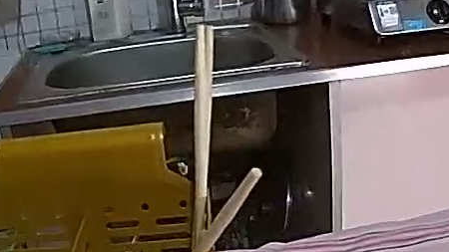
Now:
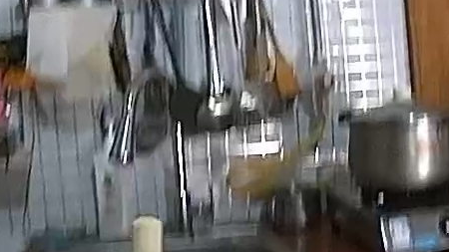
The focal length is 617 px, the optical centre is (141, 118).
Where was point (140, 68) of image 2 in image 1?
out of view
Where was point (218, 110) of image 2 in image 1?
out of view
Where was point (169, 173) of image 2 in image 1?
out of view
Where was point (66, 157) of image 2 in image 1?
out of view
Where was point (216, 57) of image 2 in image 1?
out of view
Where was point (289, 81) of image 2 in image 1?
out of view
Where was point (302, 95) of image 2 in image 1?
out of view
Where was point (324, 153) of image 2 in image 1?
out of view
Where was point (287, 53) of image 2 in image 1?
out of view
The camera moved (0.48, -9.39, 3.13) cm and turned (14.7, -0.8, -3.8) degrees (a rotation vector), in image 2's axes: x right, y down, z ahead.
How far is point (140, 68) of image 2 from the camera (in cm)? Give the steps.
In image 1: out of view, so can't triangulate
Depth ≈ 147.6 cm
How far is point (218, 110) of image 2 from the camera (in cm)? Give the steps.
In image 1: out of view, so can't triangulate
Depth ≈ 140.5 cm
